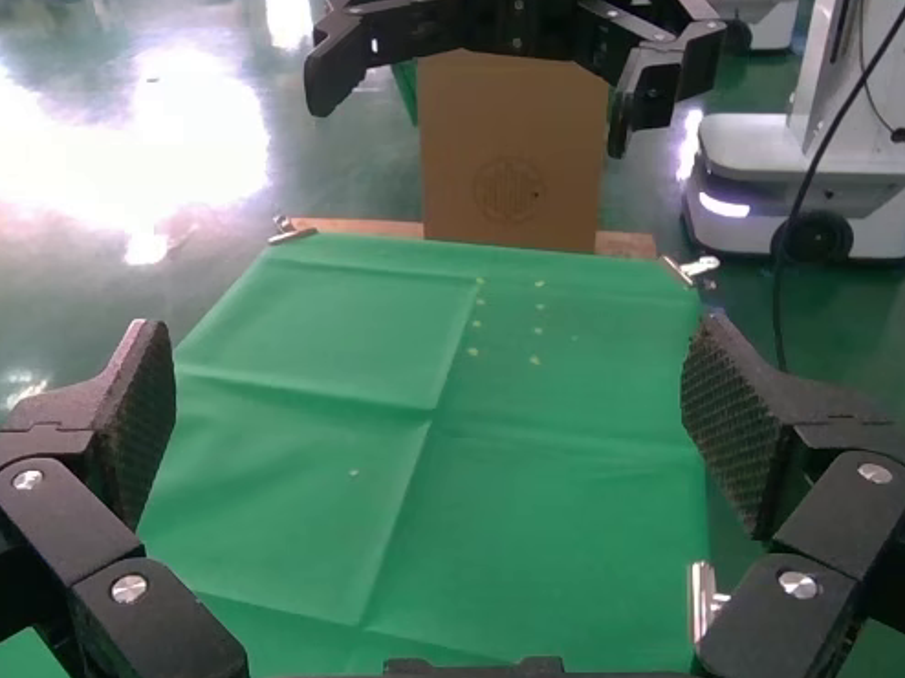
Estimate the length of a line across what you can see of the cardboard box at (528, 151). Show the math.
True size ≈ 38.6 cm
Endpoints: (421, 143), (605, 158)
Size in pixels = sqrt((605 - 421)^2 + (158 - 143)^2) = 185 px
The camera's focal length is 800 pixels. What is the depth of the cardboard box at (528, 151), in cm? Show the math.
Distance from the camera = focal length * true size / size in pixels = 800 * 38.6 / 185 = 166.9 cm
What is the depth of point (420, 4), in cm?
29.8
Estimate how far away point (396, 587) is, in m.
0.661
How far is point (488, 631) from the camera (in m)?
0.628
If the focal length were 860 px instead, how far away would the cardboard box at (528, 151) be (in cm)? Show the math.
Distance from the camera = focal length * true size / size in pixels = 860 * 38.6 / 185 = 179.4 cm
